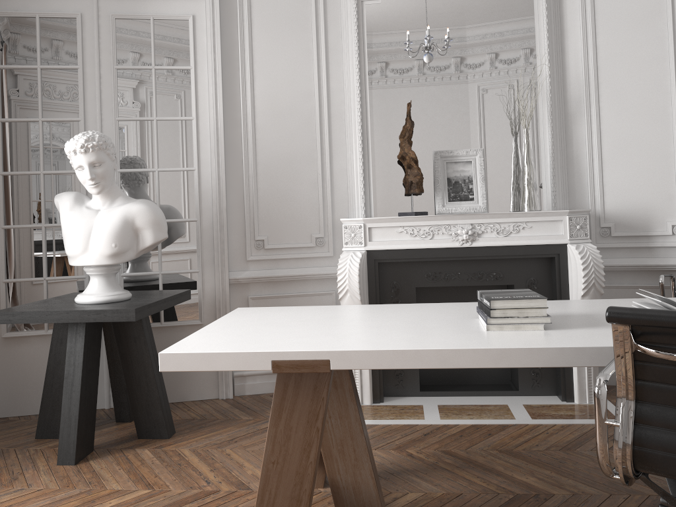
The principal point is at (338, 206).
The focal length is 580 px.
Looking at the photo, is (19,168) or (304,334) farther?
(19,168)

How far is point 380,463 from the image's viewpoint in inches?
107

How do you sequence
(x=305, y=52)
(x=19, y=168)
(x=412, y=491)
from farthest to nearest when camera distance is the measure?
(x=305, y=52), (x=19, y=168), (x=412, y=491)

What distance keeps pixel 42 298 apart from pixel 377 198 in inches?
88.0

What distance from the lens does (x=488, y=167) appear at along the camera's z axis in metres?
3.90

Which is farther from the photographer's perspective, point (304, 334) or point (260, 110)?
point (260, 110)

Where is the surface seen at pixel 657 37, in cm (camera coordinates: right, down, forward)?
(203, -107, 370)

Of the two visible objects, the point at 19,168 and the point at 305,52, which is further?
the point at 305,52

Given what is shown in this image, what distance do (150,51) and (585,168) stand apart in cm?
295

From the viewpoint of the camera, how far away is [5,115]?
3.64 meters

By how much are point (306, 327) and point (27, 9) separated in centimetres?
293

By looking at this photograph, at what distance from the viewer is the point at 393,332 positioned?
199 centimetres

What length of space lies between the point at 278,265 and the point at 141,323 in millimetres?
1061

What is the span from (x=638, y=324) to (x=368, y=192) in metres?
2.76

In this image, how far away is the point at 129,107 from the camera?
148 inches

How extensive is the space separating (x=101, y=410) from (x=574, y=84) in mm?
3705

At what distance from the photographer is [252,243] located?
3.93 m

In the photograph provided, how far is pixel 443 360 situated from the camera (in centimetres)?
173

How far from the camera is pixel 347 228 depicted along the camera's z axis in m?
3.63

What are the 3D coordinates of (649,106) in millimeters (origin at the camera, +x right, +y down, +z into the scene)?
(1980, -633, 3712)

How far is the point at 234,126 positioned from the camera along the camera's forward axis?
3.93 metres

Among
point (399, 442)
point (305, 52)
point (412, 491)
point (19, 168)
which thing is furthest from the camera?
point (305, 52)

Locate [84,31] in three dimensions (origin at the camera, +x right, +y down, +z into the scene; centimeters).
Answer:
(-162, -112, 373)
